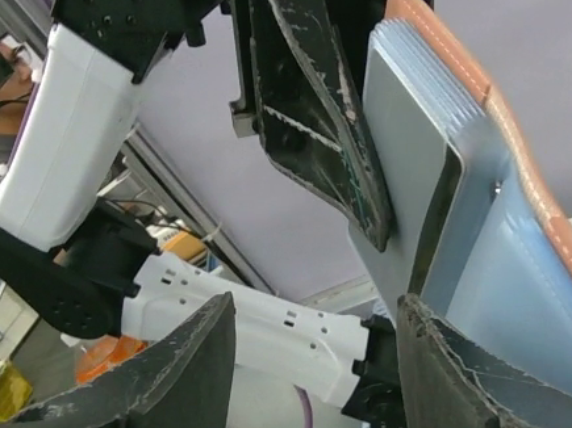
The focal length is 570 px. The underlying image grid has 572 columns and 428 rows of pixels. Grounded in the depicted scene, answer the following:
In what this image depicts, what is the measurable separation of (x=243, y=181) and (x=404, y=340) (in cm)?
65.3

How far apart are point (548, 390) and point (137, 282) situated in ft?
1.320

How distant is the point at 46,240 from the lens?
0.420m

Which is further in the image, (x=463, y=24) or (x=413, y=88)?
(x=463, y=24)

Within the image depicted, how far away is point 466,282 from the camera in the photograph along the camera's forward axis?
15.4 cm

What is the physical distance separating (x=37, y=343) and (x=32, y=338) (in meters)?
0.195

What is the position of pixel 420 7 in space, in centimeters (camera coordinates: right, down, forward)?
(3.9, -6.0, 16.5)

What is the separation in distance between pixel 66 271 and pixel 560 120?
21.35 inches

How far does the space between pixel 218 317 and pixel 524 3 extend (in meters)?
0.576

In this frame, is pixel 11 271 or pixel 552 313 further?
pixel 11 271

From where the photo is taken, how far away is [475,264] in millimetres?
148

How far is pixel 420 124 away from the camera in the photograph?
151 millimetres

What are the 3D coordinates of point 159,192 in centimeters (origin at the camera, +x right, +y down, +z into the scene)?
(-16.9, -2.9, 78.4)

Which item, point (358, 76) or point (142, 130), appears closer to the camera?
point (358, 76)

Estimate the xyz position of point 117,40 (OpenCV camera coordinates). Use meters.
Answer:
(-0.091, -0.094, 0.318)

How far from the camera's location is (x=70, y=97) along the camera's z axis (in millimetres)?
349

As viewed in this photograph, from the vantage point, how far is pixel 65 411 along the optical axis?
0.074 meters

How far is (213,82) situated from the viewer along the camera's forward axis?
0.706m

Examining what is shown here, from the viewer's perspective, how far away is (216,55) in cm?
68.5

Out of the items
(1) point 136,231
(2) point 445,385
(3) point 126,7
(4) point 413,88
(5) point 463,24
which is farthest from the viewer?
(5) point 463,24

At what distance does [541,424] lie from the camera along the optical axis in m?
0.065

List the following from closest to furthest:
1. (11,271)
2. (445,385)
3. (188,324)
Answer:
(445,385)
(188,324)
(11,271)

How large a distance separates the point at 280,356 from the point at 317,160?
0.872ft
